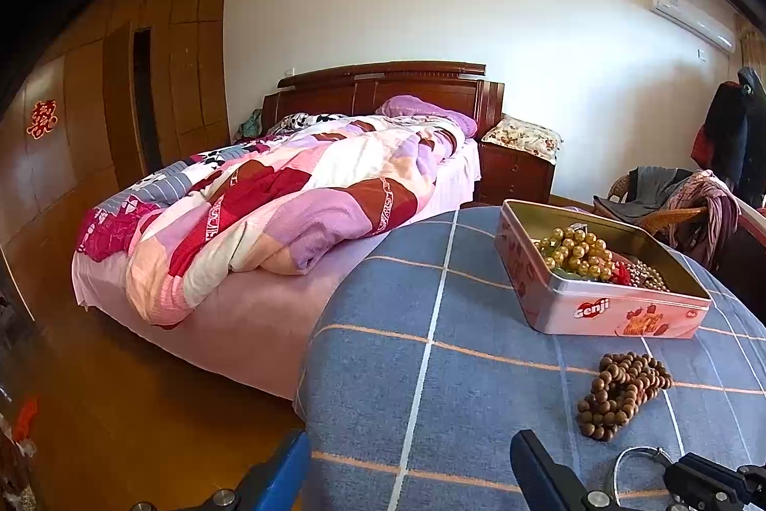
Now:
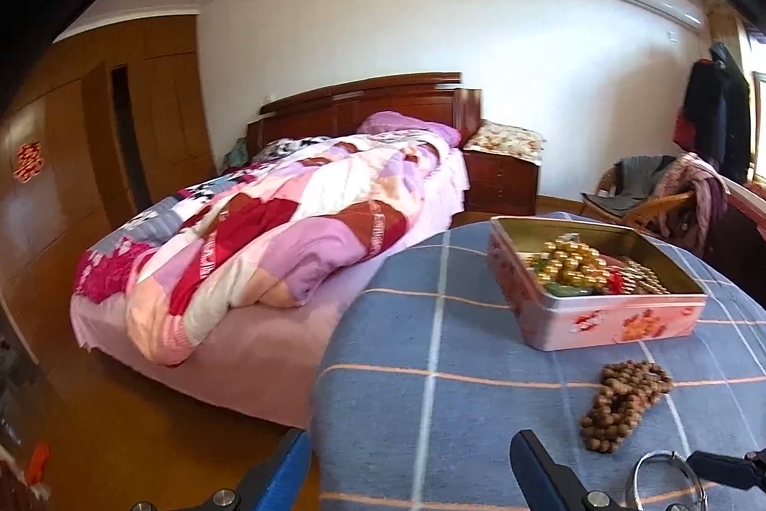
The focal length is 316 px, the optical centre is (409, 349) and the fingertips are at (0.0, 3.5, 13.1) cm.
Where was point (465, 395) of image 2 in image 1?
[462, 367]
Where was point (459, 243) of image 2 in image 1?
[468, 223]
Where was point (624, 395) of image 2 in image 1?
[623, 384]
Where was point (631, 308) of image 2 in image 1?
[635, 300]
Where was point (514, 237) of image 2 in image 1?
[524, 222]
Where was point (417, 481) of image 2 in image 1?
[405, 447]
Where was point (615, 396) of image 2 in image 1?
[614, 383]
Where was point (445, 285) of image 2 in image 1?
[451, 260]
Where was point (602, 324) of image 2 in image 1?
[606, 313]
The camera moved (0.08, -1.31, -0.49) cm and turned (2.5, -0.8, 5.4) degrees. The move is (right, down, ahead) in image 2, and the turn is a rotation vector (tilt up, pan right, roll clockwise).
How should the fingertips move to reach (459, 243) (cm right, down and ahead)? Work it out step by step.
Same point in image 1: (468, 223)
Lens distortion: too large to triangulate
Depth by eye: about 33.4 cm
Right of the camera: about 5.5 cm
Down from the camera: about -11.7 cm
Offset = (right, down, depth) - fingertips = (5.5, -11.7, 33.4) - (0.0, 3.5, 13.1) = (5.5, -15.2, 20.3) cm
Would closing now pinch that exact spot? no
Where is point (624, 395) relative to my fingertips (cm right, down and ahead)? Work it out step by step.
Same point in image 1: (623, 384)
Lens distortion: too large to triangulate
Depth by eye: about 16.0 cm
Right of the camera: about 13.2 cm
Down from the camera: about 2.8 cm
Offset = (right, down, depth) - fingertips = (13.2, 2.8, 16.0) - (0.0, 3.5, 13.1) = (13.2, -0.7, 2.9) cm
Would closing now pinch that exact spot? no
